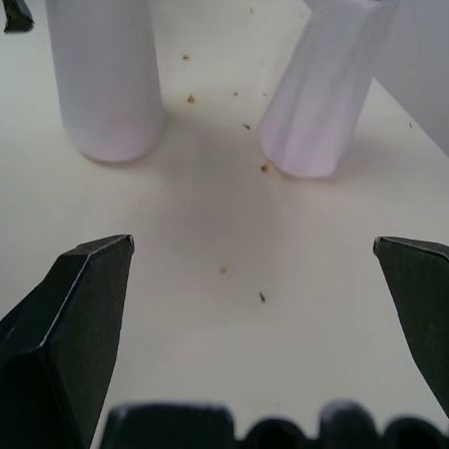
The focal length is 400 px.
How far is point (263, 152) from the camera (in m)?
0.353
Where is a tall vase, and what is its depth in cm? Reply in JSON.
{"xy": [100, 27], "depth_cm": 22.7}
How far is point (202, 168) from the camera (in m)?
0.334
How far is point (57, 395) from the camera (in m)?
0.061
